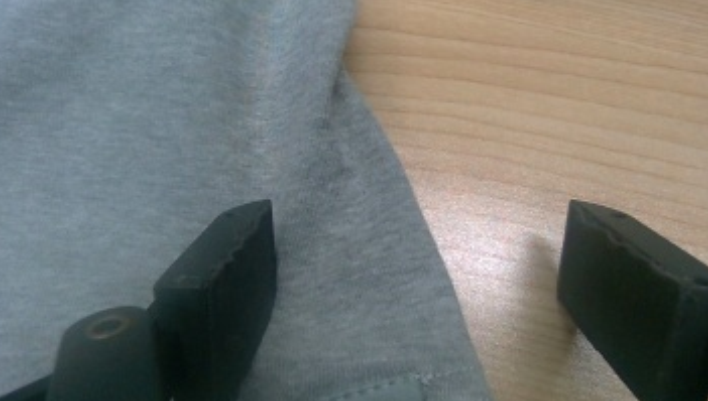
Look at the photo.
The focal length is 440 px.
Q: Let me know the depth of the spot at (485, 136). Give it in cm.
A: around 12.2 cm
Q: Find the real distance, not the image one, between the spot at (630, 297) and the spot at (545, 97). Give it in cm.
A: around 7.2 cm
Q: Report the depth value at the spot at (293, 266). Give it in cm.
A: around 9.6 cm
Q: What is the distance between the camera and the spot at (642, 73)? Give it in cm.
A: around 12.5 cm
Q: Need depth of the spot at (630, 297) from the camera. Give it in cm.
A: around 6.9 cm
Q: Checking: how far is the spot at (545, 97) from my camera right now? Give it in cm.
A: around 12.4 cm
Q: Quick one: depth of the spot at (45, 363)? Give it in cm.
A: around 10.4 cm
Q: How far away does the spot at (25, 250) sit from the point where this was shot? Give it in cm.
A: around 11.6 cm
